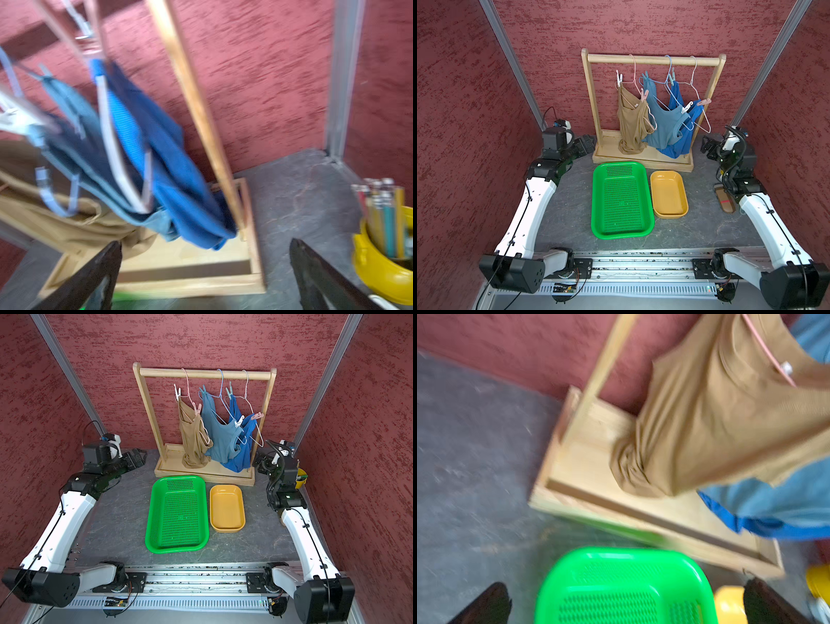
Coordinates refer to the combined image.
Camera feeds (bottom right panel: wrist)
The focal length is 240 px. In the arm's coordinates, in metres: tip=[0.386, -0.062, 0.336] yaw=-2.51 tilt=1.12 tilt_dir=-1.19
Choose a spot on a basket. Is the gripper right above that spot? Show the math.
Basket: at (621, 556)
Spot straight below the gripper: (522, 617)
Gap right in the picture ≈ 0.107 m
Gap up in the picture ≈ 0.067 m
Picture right, in the arm's axes = (cos(yaw), sin(yaw)) = (cos(-2.51), sin(-2.51)) = (-0.807, -0.590)
Picture up, in the arm's axes = (-sin(yaw), cos(yaw)) = (0.590, -0.807)
Move = gap right × picture right + gap up × picture up = 0.107 × (-0.807, -0.590) + 0.067 × (0.590, -0.807) = (-0.047, -0.117) m
Goal = tip + move = (0.386, -0.062) + (-0.047, -0.117) = (0.339, -0.179) m
Length of the move = √((-0.047)² + (-0.117)²) = 0.126 m
Lined up (within 0.02 m)? 0.126 ≥ 0.02, so no
